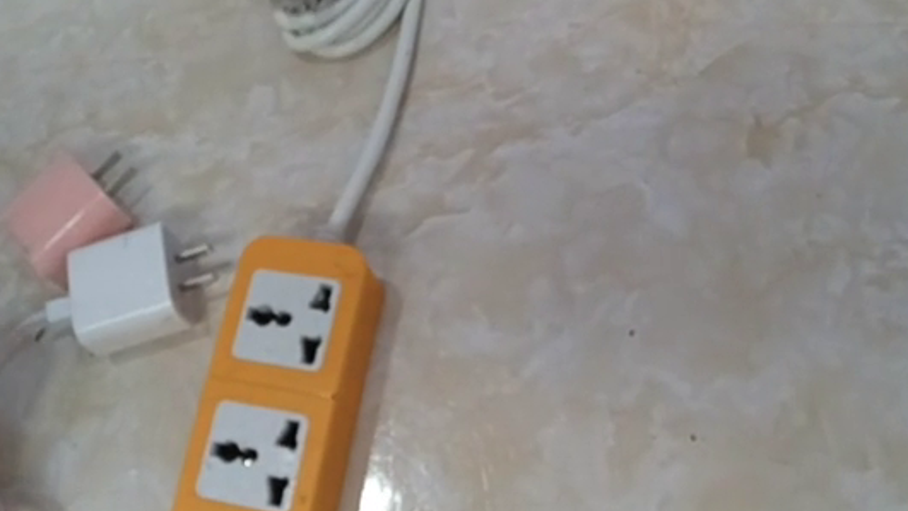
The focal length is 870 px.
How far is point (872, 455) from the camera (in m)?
0.293
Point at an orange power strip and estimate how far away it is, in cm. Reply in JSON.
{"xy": [265, 462], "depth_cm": 27.9}
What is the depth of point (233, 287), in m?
0.309
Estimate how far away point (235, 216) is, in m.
0.357
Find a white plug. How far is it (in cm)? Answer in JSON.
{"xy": [134, 282], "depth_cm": 31.6}
